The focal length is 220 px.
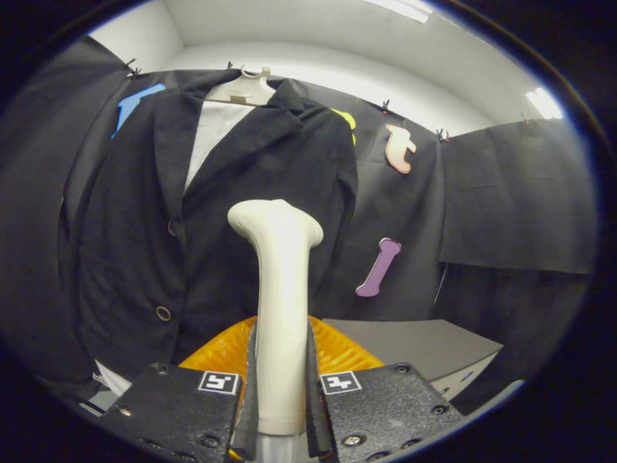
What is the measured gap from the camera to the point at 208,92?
26.6cm

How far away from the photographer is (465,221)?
78.8cm

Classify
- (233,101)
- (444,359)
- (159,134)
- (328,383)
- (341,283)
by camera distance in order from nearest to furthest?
(328,383) → (159,134) → (233,101) → (444,359) → (341,283)

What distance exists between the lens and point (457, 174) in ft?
2.770

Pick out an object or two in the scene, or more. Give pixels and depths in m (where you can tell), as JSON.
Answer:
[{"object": "dark jacket", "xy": [213, 247], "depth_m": 0.228}, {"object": "white ceiling", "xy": [332, 38]}, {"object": "pale hanger", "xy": [243, 92]}, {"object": "white shirt", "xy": [211, 134], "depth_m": 0.254}, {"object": "cream-white garment steamer", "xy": [281, 302], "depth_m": 0.115}, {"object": "black cloth wall", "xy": [517, 203]}]

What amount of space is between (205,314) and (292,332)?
16.1 cm

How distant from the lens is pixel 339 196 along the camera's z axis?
0.975ft

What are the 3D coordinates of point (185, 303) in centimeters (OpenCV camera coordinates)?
(-13.9, 9.5, 20.6)

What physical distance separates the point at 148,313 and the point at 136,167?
21.7 centimetres

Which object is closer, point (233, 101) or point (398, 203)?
point (233, 101)

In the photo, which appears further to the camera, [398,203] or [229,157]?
[398,203]

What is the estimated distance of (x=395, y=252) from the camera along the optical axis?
0.898 meters

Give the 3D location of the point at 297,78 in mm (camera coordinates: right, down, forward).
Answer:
(-23, -862, 796)

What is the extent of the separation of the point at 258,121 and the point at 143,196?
0.626 ft

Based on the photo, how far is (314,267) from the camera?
0.262 meters

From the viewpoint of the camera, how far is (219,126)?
25.8cm

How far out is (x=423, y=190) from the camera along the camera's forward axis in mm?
915

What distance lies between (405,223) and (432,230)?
6.86 inches
